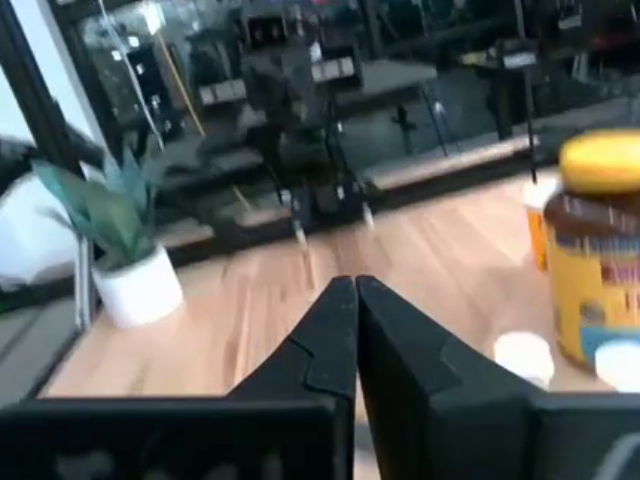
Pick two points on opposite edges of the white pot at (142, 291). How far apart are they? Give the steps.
True span ≈ 7.7 cm
Opposite edges: (131, 266), (150, 322)
Apparent span = sqrt((150 - 131)^2 + (322 - 266)^2) = 59 px
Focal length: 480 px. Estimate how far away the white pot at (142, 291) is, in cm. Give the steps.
Depth = focal length * true span / apparent span = 480 * 7.7 / 59 = 62.6 cm
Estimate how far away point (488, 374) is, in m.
0.063
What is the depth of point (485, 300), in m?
0.466
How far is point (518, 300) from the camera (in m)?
0.451
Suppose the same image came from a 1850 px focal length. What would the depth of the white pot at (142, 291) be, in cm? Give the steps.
Depth = focal length * true span / apparent span = 1850 * 7.7 / 59 = 241.4 cm
